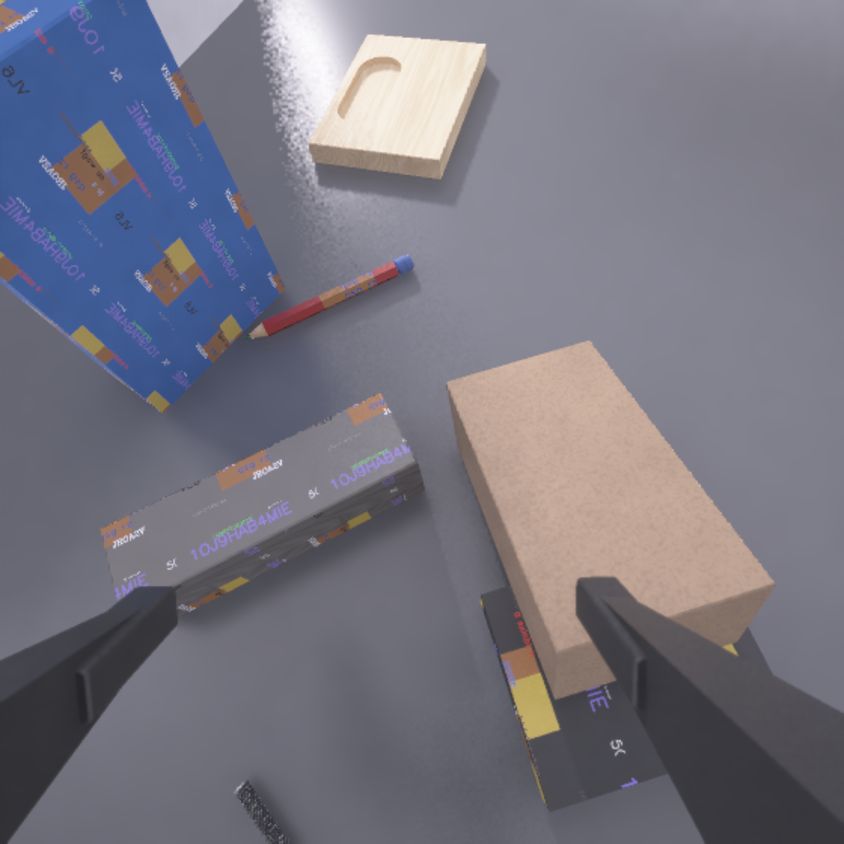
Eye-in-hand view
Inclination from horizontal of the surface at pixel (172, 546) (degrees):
0
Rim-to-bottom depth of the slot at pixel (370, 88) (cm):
0.5
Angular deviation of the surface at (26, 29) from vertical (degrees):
89
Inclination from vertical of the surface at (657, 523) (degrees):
72
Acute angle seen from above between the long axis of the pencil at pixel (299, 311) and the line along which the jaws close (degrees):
26
